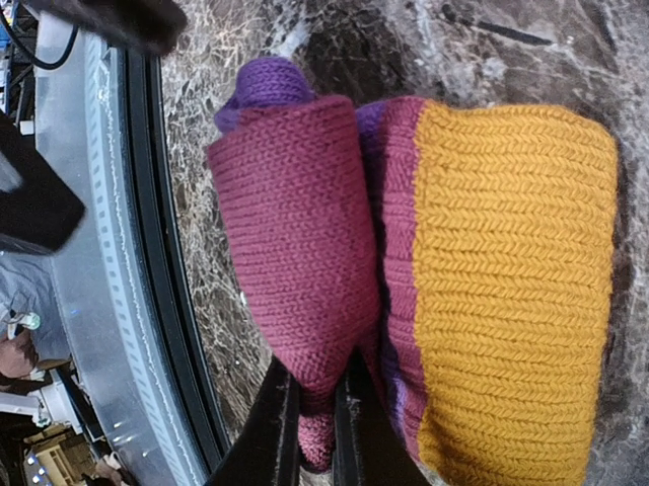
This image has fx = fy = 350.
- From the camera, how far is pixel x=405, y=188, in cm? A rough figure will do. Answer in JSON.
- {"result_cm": 6}
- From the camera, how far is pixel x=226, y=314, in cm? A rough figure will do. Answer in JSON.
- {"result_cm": 14}
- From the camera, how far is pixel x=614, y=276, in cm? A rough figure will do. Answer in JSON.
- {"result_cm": 5}
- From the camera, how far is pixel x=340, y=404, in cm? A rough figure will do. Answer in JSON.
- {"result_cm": 6}
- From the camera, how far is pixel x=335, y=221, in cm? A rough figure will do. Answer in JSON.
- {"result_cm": 6}
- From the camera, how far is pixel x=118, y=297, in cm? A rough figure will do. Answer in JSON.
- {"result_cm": 22}
